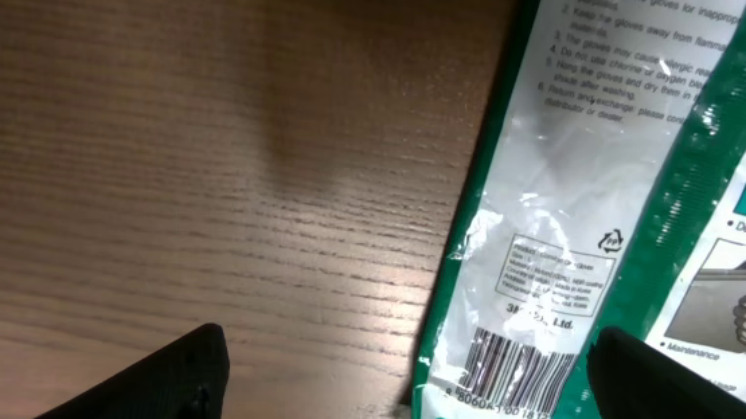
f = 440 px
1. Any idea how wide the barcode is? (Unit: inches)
1.4
